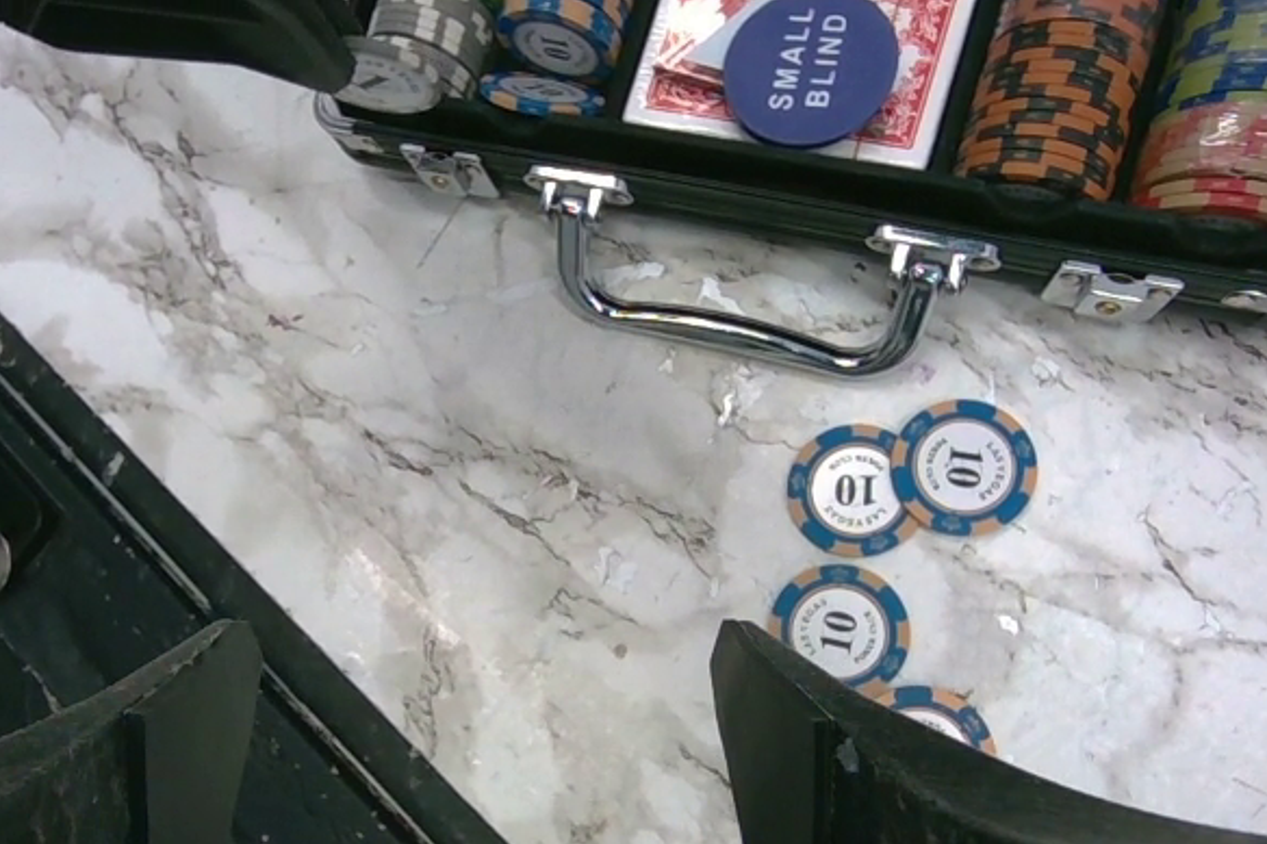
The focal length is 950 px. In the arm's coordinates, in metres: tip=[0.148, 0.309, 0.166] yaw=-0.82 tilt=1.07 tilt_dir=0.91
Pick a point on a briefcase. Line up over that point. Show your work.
Briefcase: at (1133, 209)
Spot straight below the gripper: (644, 666)
Error right in the image ≈ 0.132 m
Error up in the image ≈ 0.109 m
Image right, in the arm's axes = (cos(yaw), sin(yaw)) = (cos(-0.82), sin(-0.82)) = (0.682, -0.731)
Image up, in the arm's axes = (-sin(yaw), cos(yaw)) = (0.731, 0.682)
Move = error right × image right + error up × image up = 0.132 × (0.682, -0.731) + 0.109 × (0.731, 0.682) = (0.170, -0.022) m
New position = tip + move = (0.148, 0.309) + (0.170, -0.022) = (0.318, 0.287) m
Distance to move = √(0.170² + (-0.022)²) = 0.171 m
Lined up before moving (within 0.02 m)? 0.171 ≥ 0.02, so no
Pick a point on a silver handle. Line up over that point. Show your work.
Silver handle: at (933, 259)
Spot straight below the gripper: (644, 666)
Error right in the image ≈ 0.088 m
Error up in the image ≈ 0.107 m
Image right, in the arm's axes = (cos(yaw), sin(yaw)) = (cos(-0.82), sin(-0.82)) = (0.682, -0.731)
Image up, in the arm's axes = (-sin(yaw), cos(yaw)) = (0.731, 0.682)
Move = error right × image right + error up × image up = 0.088 × (0.682, -0.731) + 0.107 × (0.731, 0.682) = (0.138, 0.009) m
New position = tip + move = (0.148, 0.309) + (0.138, 0.009) = (0.286, 0.318) m
Distance to move = √(0.138² + 0.009²) = 0.138 m
Lined up before moving (within 0.02 m)? 0.138 ≥ 0.02, so no
